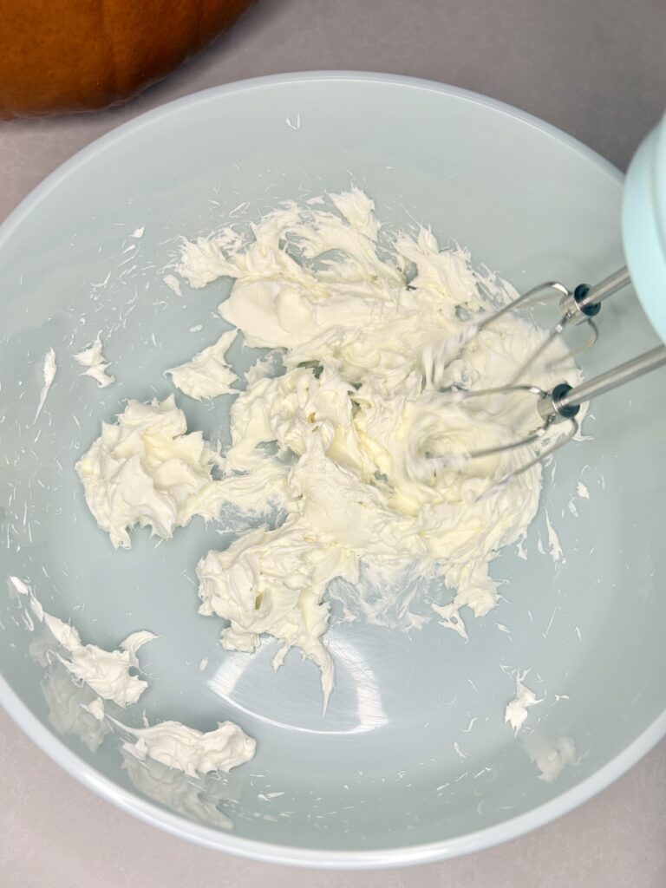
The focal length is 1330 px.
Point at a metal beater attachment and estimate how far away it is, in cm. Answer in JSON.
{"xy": [539, 294], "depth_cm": 50.7}
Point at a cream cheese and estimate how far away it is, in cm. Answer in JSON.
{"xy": [365, 419], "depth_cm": 52.6}
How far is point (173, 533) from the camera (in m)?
0.529
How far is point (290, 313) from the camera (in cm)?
52.7
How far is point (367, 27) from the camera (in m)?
0.544
